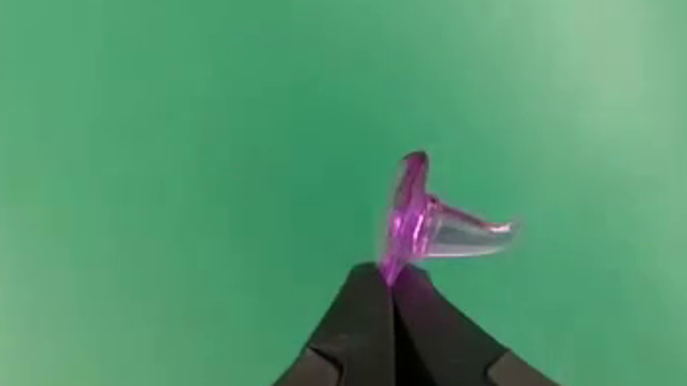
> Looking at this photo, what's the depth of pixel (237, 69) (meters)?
0.162 m
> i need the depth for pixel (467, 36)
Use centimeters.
15.4 cm
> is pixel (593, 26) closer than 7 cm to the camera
no
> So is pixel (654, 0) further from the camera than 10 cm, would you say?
yes
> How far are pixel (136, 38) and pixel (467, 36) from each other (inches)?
3.3 in
